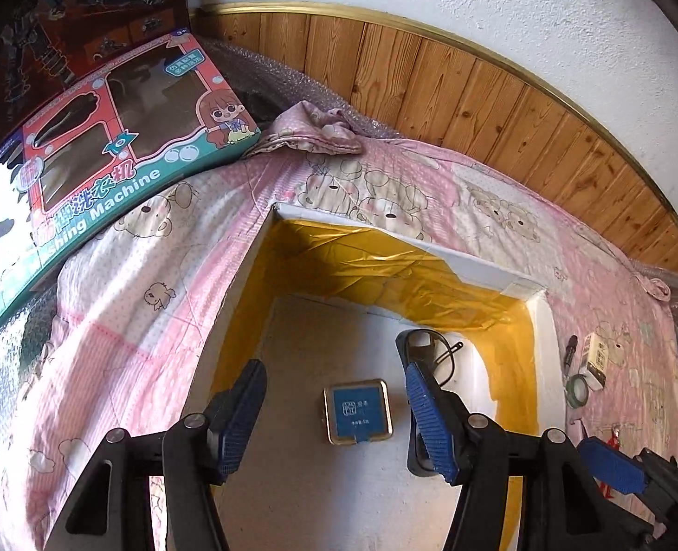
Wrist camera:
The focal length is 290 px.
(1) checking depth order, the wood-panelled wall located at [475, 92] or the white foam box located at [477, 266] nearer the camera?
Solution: the white foam box
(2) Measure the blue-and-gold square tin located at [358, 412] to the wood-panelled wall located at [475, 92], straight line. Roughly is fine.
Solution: approximately 49 cm
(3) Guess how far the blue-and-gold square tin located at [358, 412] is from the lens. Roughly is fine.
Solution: approximately 19 cm
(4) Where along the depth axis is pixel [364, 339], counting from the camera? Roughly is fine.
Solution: approximately 27 cm
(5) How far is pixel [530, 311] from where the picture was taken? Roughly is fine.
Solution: approximately 20 cm
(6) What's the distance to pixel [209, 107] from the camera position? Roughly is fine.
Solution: approximately 30 cm
